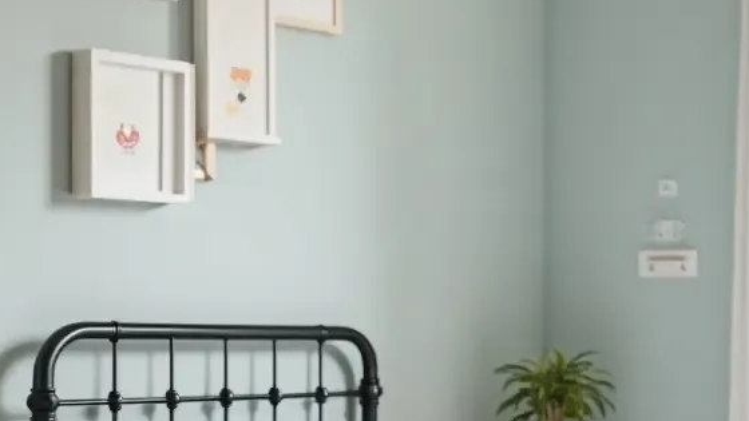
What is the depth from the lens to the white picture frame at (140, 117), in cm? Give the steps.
Edge pixels: (133, 53), (133, 203)
Physical span across the view ≈ 31.9 cm
Span in pixels = 203 - 53 = 150 px
Focal length ≈ 1770 px
Depth = focal length · physical span / span in pixels = 1770 · 31.9 / 150 = 376.4 cm
